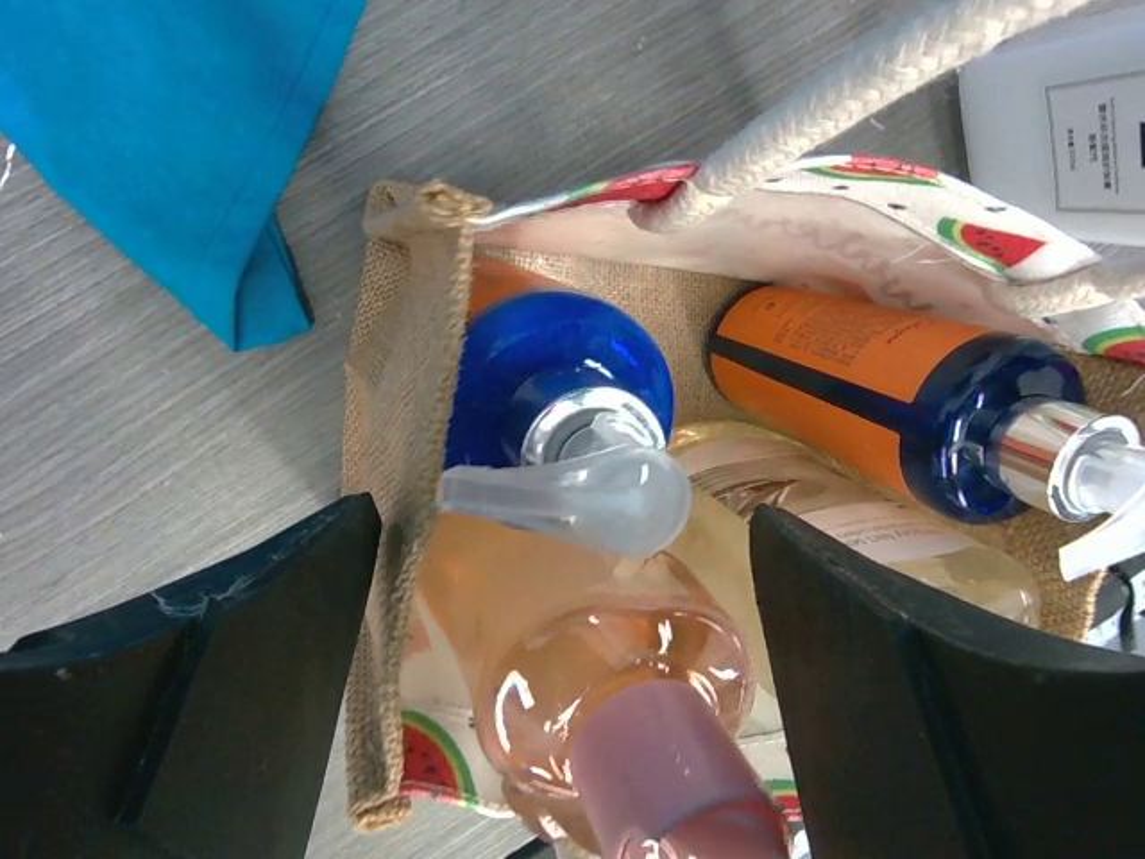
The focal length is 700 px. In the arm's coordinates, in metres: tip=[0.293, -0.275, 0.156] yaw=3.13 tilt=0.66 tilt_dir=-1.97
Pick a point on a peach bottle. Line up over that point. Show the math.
Peach bottle: pixel (591, 664)
Spot straight below the gripper: (464, 378)
Error right in the image ≈ 0.000 m
Error up in the image ≈ -0.023 m
Image right, in the arm's axes = (cos(yaw), sin(yaw)) = (cos(3.13), sin(3.13)) = (-1.000, 0.012)
Image up, in the arm's axes = (-sin(yaw), cos(yaw)) = (-0.012, -1.000)
Move = error right * image right + error up * image up = 0.000 * (-1.000, 0.012) + (-0.023) * (-0.012, -1.000) = (0.000, 0.023) m
New position = tip + move = (0.293, -0.275) + (0.000, 0.023) = (0.293, -0.252) m
Length of the move = sqrt(0.000^2 + 0.023^2) = 0.023 m
Lined up to begin with (within 0.02 m)? 0.023 >= 0.02, so no
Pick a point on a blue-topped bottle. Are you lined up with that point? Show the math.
Blue-topped bottle: pixel (539, 367)
Spot straight below the gripper: (464, 378)
Error right in the image ≈ -0.003 m
Error up in the image ≈ 0.031 m
Image right, in the arm's axes = (cos(yaw), sin(yaw)) = (cos(3.13), sin(3.13)) = (-1.000, 0.012)
Image up, in the arm's axes = (-sin(yaw), cos(yaw)) = (-0.012, -1.000)
Move = error right * image right + error up * image up = -0.003 * (-1.000, 0.012) + 0.031 * (-0.012, -1.000) = (0.003, -0.031) m
New position = tip + move = (0.293, -0.275) + (0.003, -0.031) = (0.296, -0.306) m
Length of the move = sqrt(0.003^2 + (-0.031)^2) = 0.031 m
Lined up (within 0.02 m)? 0.031 >= 0.02, so no
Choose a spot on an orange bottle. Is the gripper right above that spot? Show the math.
Orange bottle: pixel (841, 367)
Spot straight below the gripper: (464, 378)
Error right in the image ≈ 0.108 m
Error up in the image ≈ 0.016 m
Image right, in the arm's axes = (cos(yaw), sin(yaw)) = (cos(3.13), sin(3.13)) = (-1.000, 0.012)
Image up, in the arm's axes = (-sin(yaw), cos(yaw)) = (-0.012, -1.000)
Move = error right * image right + error up * image up = 0.108 * (-1.000, 0.012) + 0.016 * (-0.012, -1.000) = (-0.108, -0.015) m
New position = tip + move = (0.293, -0.275) + (-0.108, -0.015) = (0.185, -0.290) m
Length of the move = sqrt((-0.108)^2 + (-0.015)^2) = 0.109 m
Lined up (within 0.02 m)? 0.109 >= 0.02, so no
